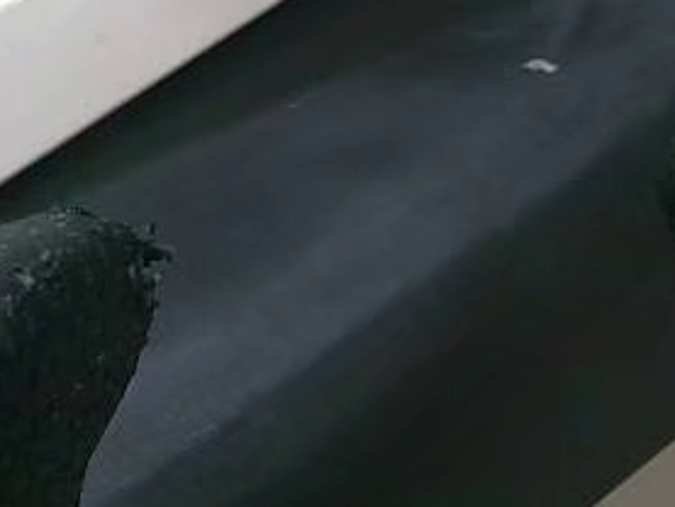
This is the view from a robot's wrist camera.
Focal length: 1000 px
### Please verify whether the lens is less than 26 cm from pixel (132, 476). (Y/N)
Y

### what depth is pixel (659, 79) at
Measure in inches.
about 7.3 in

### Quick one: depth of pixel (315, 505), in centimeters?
about 17.3 cm

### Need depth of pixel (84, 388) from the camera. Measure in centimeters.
about 8.8 cm

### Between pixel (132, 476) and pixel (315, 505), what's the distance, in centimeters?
about 3.1 cm

